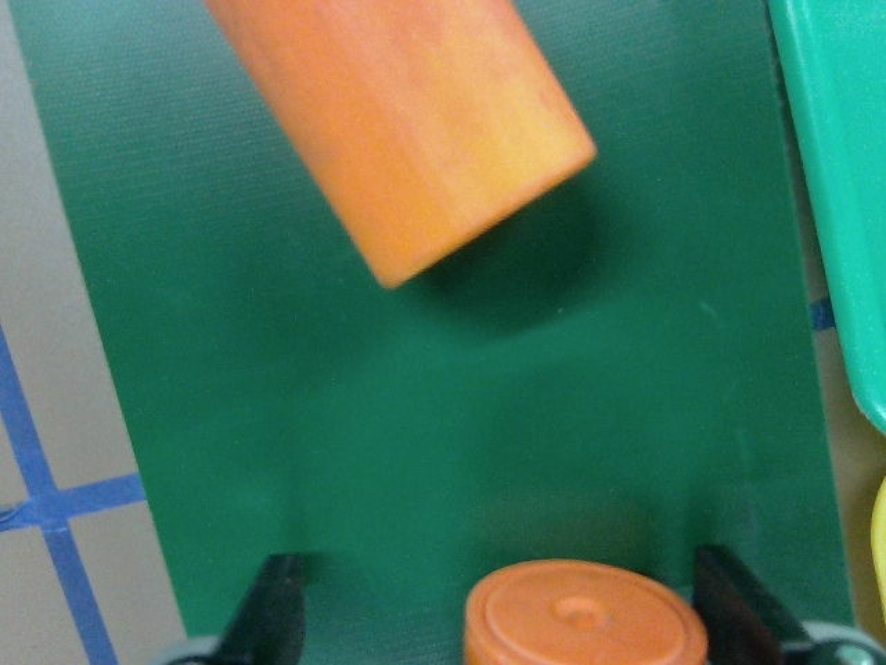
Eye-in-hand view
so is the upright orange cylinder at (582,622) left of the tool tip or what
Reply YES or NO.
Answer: NO.
